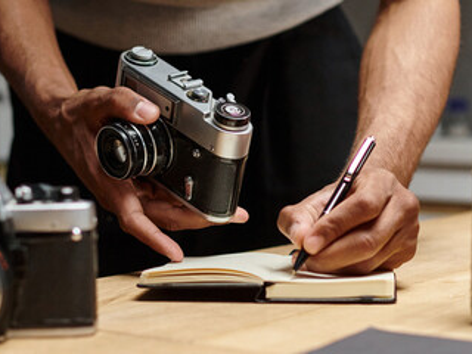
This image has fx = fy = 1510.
Prompt: How far is the pen from me, looking through this camera?
Response: 110.1 cm

